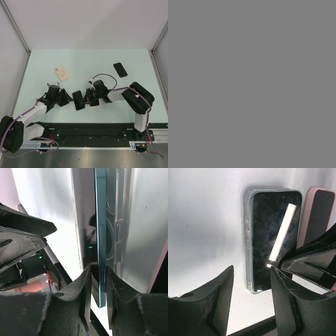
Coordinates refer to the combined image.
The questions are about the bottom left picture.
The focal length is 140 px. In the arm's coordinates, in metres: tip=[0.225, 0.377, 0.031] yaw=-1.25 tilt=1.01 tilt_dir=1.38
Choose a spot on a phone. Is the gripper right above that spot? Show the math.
Phone: pixel (100, 231)
Where the gripper would land: (109, 264)
Error right in the image ≈ 0.012 m (as if seen from straight overhead; perspective puts the point's pixel left of the landing spot)
Error up in the image ≈ 0.046 m
Image right, in the arm's axes = (cos(yaw), sin(yaw)) = (cos(-1.25), sin(-1.25)) = (0.315, -0.949)
Image up, in the arm's axes = (-sin(yaw), cos(yaw)) = (0.949, 0.315)
Move = error right × image right + error up × image up = 0.012 × (0.315, -0.949) + 0.046 × (0.949, 0.315) = (0.047, 0.003) m
Target = tip + move = (0.225, 0.377) + (0.047, 0.003) = (0.272, 0.380) m
Distance to move = √(0.047² + 0.003²) = 0.047 m
Lined up (within 0.02 m)? 0.047 ≥ 0.02, so no
